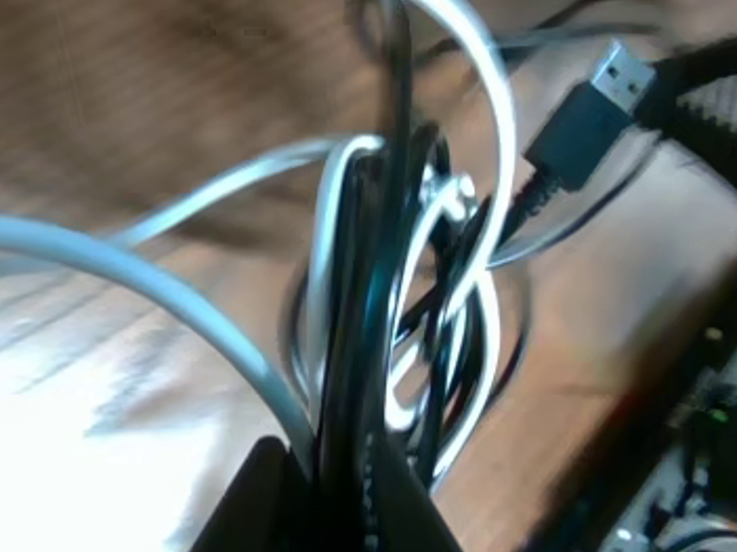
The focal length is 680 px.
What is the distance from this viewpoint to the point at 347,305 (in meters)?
0.10

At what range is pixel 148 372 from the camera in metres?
0.19

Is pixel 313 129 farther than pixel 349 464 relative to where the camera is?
Yes

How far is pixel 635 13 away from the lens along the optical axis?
314 mm

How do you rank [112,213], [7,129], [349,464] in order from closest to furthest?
[349,464] < [7,129] < [112,213]

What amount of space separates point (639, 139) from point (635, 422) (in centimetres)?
14.5

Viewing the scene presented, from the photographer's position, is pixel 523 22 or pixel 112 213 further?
pixel 523 22

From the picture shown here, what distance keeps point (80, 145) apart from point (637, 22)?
10.29 inches

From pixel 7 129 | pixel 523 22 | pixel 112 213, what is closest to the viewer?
pixel 7 129

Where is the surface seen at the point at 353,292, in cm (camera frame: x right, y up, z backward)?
(-0.2, -0.2, -9.5)

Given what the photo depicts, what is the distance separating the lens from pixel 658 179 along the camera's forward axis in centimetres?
34.9

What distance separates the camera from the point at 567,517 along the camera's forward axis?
1.105 feet

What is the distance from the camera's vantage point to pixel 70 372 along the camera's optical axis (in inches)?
6.98

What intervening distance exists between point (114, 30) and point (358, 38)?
0.08 meters

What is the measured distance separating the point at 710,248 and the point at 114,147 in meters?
0.34

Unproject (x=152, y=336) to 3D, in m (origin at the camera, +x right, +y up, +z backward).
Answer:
(-0.061, -0.017, -0.190)

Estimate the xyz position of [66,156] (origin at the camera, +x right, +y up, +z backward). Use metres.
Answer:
(-0.077, 0.030, -0.167)

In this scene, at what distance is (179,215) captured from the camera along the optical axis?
18.9 centimetres

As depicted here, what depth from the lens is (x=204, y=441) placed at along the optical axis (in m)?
0.21

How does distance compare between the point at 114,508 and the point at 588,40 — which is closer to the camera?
the point at 114,508

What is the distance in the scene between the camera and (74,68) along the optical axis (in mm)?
164

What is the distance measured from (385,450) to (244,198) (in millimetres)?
128

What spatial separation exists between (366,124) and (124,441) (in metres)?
0.12
